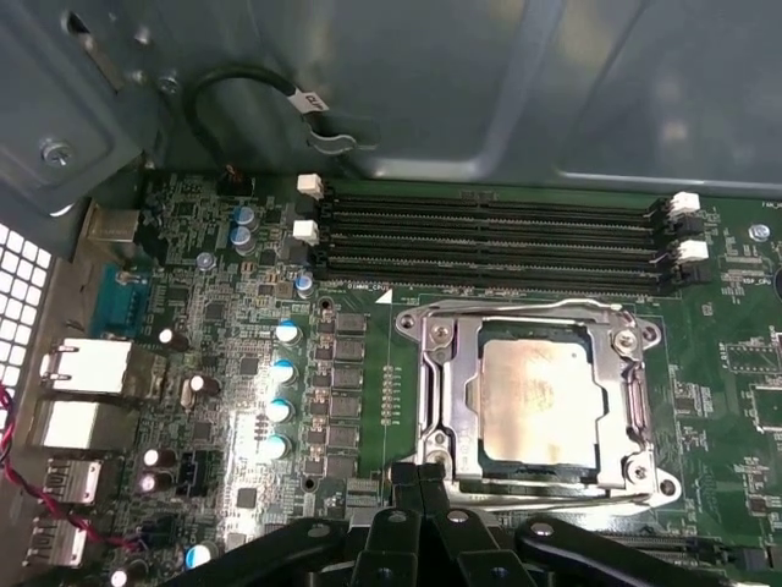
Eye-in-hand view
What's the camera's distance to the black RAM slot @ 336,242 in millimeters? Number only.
192
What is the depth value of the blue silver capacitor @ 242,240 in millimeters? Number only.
189
